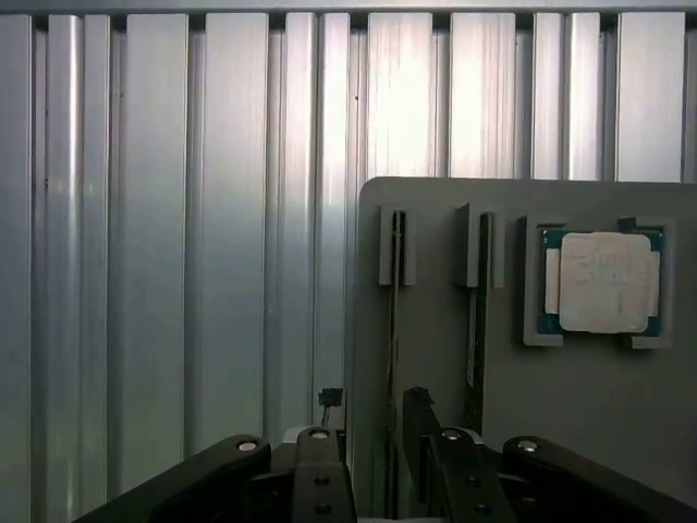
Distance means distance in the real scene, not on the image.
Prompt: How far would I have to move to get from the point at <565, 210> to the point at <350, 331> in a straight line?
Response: 115mm

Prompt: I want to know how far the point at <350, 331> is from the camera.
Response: 205mm

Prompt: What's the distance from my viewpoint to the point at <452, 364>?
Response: 198mm

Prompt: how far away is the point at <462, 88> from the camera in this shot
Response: 204mm

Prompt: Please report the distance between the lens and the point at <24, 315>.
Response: 212mm

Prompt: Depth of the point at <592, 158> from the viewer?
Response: 201mm

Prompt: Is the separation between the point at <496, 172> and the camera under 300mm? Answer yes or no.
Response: yes

